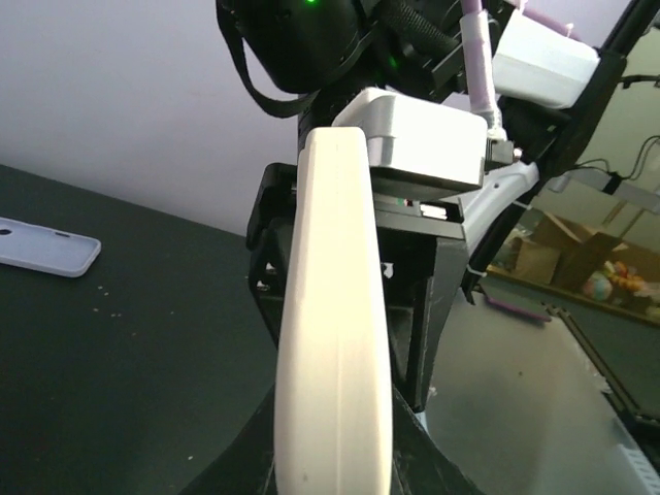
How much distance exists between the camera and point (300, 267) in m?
0.070

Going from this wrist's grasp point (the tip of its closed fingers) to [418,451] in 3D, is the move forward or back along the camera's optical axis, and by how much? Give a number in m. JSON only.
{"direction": "back", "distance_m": 0.036}

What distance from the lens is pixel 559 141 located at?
404mm

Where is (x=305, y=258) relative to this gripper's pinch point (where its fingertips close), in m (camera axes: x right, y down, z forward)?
(-0.005, -0.032, -0.024)

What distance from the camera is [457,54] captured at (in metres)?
0.219

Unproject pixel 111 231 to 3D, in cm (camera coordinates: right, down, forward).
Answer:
(-33.2, -2.8, 60.9)

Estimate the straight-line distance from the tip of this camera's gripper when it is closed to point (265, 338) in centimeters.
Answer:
45.6

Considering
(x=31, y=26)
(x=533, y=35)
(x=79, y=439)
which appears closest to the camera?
(x=533, y=35)

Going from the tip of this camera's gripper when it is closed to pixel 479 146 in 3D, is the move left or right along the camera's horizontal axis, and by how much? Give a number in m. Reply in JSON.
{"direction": "right", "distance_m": 0.050}

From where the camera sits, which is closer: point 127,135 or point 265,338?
point 265,338

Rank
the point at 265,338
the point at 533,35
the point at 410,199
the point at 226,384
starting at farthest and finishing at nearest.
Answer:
1. the point at 265,338
2. the point at 226,384
3. the point at 533,35
4. the point at 410,199

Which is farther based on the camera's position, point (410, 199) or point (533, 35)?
point (533, 35)

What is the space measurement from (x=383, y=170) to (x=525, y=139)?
34.8 centimetres

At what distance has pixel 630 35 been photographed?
0.596 meters

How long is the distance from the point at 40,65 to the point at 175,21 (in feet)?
0.761

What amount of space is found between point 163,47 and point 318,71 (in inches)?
21.45

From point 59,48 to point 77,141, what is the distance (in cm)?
14.6

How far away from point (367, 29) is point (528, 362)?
663mm

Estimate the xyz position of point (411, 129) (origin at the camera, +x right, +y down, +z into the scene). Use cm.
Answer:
(2.6, -3.9, 13.2)

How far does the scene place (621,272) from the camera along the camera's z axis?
10.272ft

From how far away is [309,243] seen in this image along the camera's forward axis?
0.073 m

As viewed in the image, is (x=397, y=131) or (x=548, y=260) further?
(x=548, y=260)

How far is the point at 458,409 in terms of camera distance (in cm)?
54.7

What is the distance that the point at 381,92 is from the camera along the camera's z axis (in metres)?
0.150

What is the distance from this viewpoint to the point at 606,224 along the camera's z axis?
2937mm

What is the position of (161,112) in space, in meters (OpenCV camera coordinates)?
(-0.285, -0.230, 0.675)

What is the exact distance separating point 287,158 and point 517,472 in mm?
579
